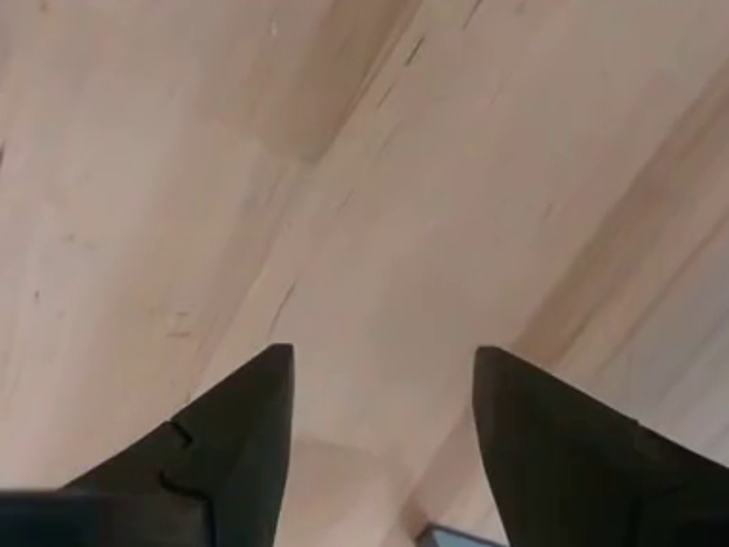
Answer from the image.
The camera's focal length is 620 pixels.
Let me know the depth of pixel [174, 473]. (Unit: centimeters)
Pixel [174, 473] is at a depth of 6.1 cm.

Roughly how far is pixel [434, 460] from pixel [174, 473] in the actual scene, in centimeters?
The segment joining pixel [434, 460] and pixel [174, 473] has a length of 23.5 cm.

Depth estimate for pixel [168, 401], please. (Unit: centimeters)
The range from the camera to pixel [168, 401] is 23.1 cm.

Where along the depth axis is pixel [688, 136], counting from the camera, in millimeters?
The depth of pixel [688, 136] is 233 mm.

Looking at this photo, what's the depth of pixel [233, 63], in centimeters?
The depth of pixel [233, 63] is 18.0 cm.

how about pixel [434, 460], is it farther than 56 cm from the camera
No

